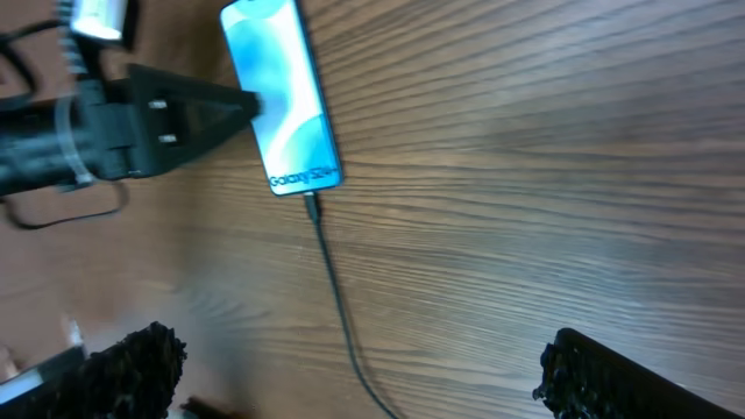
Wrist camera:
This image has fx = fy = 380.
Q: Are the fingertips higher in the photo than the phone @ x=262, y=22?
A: No.
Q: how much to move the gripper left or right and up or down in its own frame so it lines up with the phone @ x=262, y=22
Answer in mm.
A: The alignment correction needed for the phone @ x=262, y=22 in the gripper's frame is 82 mm to the left and 81 mm up.
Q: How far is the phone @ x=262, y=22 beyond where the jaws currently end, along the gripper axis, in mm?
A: 242 mm from the fingertips.
